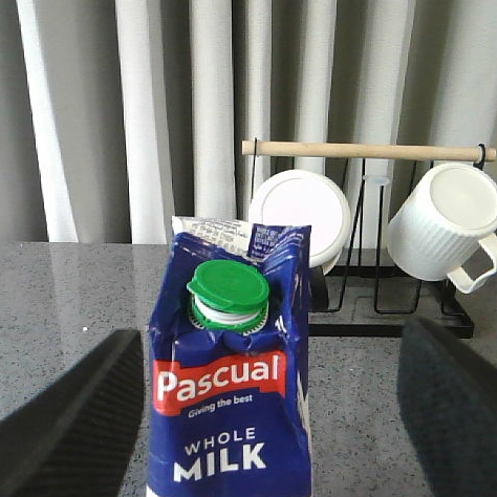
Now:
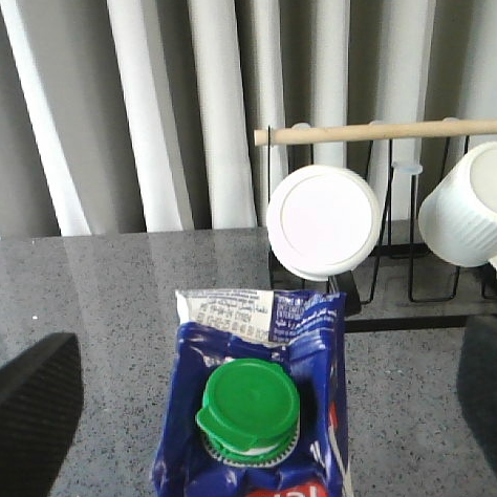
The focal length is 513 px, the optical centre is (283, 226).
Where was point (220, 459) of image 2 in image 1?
[203, 328]
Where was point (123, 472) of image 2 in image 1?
hidden
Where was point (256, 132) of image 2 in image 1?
[243, 142]
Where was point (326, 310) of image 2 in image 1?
[295, 233]
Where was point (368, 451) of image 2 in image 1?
[328, 432]
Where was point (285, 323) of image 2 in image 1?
[261, 247]
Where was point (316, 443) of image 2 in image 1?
[280, 317]
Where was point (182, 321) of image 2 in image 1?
[177, 232]
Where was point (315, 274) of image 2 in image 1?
hidden
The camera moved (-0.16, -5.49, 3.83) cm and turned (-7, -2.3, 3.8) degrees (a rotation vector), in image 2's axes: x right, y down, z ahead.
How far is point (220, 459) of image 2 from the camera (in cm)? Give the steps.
Same point in image 1: (203, 328)
Lens distortion: small
Corrected for the turn = (203, 328) rotated by (7, 2.3, -3.8) degrees = (230, 268)
Disparity in y = 268 − 459 = -191 px
Pixels from centre = 268 − 226 = 42 px
Depth = (focal length × move down − pixels from centre × move ahead) / disparity = (513 × (-5.49) − 42 × 3.83) / (-191) = (-2816.37 − 160.86) / (-191) = -2977.23 / (-191) = 15.6 cm
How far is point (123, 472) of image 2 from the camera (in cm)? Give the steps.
Same point in image 1: hidden, so can't triangulate
Depth by eye ≈ 35.6 cm
